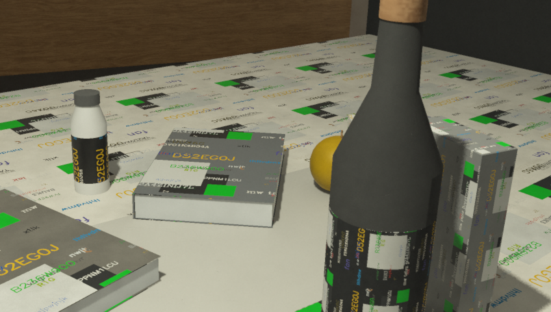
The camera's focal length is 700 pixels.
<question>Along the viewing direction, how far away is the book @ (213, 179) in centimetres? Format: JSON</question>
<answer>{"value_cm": 83.2}</answer>
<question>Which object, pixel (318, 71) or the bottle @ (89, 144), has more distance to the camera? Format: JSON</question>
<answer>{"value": "pixel (318, 71)"}</answer>
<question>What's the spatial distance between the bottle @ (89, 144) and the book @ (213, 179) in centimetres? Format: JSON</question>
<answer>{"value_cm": 15.3}</answer>
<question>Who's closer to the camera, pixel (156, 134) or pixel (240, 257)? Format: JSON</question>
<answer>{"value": "pixel (240, 257)"}</answer>
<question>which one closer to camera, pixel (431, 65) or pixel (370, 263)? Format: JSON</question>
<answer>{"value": "pixel (370, 263)"}</answer>
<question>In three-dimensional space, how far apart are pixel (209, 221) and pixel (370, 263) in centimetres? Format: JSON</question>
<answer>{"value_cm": 35.1}</answer>
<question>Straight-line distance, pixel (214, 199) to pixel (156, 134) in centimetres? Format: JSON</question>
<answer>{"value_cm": 31.5}</answer>
